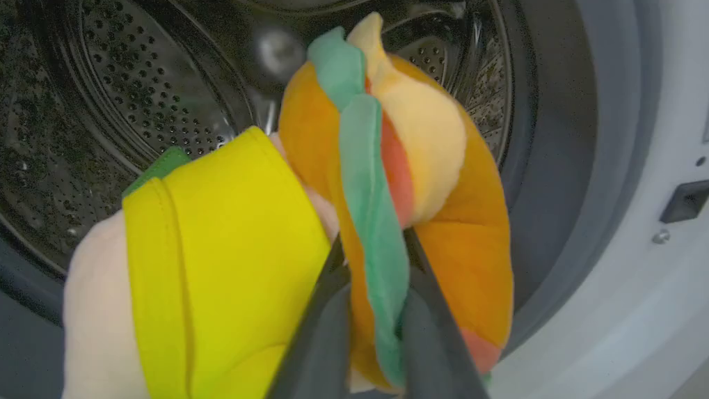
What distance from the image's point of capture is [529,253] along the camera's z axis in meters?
0.166

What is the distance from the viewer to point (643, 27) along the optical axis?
9.2 centimetres

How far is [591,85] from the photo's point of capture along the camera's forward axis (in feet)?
0.343

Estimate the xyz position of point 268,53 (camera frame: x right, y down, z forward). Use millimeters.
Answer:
(-111, -189, 451)

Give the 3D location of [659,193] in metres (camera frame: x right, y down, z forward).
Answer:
(0.133, -0.003, 0.136)

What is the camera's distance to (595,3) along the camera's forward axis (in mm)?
87

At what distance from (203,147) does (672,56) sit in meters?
0.528

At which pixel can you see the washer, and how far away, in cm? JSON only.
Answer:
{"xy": [671, 306], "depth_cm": 17.5}

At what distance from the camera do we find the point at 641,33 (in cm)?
9.3

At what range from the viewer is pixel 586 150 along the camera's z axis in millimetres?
121

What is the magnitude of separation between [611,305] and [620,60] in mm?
149

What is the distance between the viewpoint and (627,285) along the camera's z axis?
172 mm

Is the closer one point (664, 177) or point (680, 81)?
point (680, 81)

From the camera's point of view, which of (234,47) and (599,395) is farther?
(234,47)

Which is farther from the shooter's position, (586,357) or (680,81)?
(586,357)

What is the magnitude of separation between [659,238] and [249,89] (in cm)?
46.9

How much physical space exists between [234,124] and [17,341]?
36.4 cm

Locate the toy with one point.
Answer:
[220,273]

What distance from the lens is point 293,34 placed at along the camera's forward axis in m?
0.438
